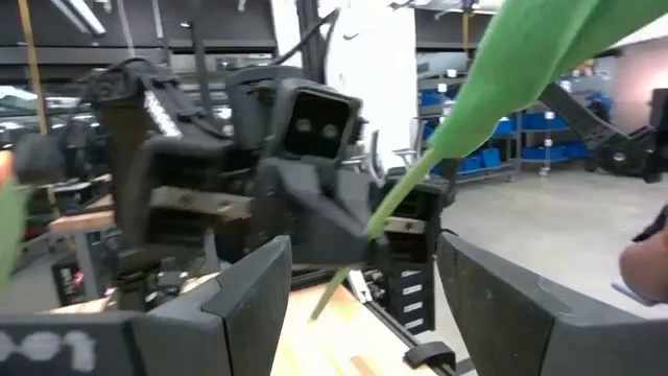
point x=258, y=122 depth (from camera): 26.5 cm
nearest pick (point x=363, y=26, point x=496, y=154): point x=363, y=26
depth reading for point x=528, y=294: 6.6 cm
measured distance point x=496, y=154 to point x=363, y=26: 288.6 cm
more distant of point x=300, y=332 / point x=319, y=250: point x=300, y=332
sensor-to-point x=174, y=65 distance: 417.6 cm
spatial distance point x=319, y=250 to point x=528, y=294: 10.1 cm
